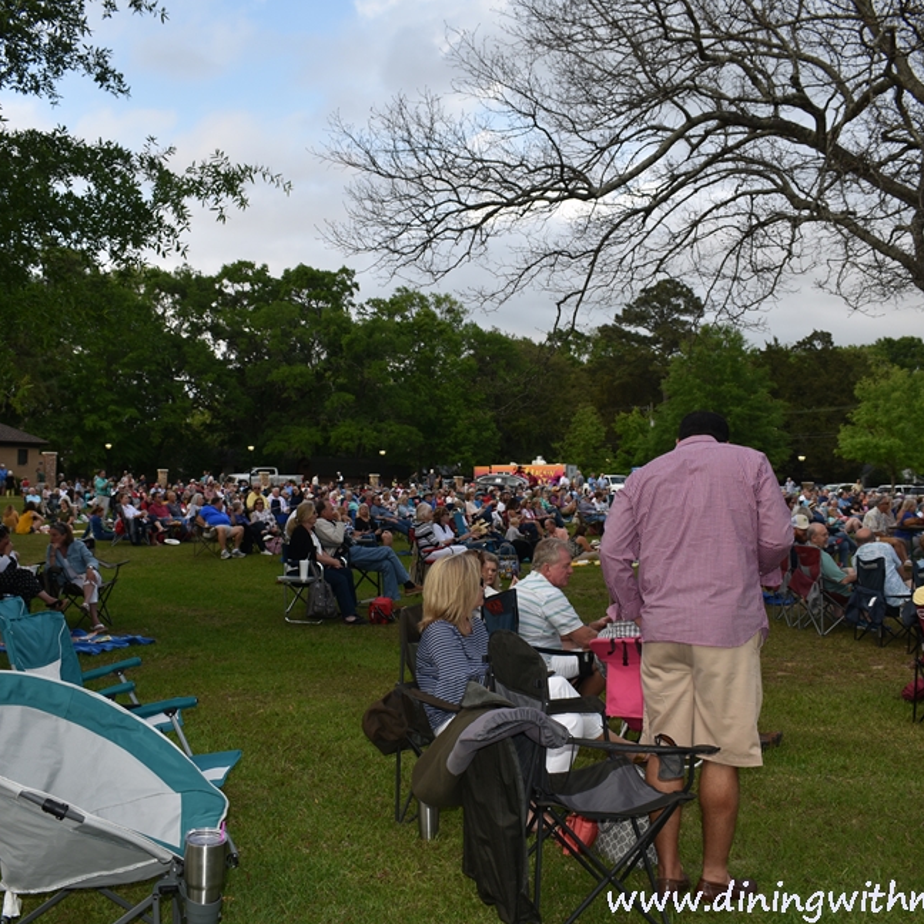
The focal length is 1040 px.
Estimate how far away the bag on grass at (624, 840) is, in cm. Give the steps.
Edge pixels: (594, 846), (655, 847)
Actual span: about 23.8 cm
Span in the image = sqrt((655 - 594)^2 + (847 - 846)^2) = 61 px
Distance = focal length * actual span / span in the image = 1040 * 23.8 / 61 = 405.8 cm
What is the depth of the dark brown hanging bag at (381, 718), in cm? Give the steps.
Edge pixels: (387, 692), (387, 755)
Actual span: about 28.2 cm
Span in the image = 755 - 692 = 63 px
Distance = focal length * actual span / span in the image = 1040 * 28.2 / 63 = 465.5 cm
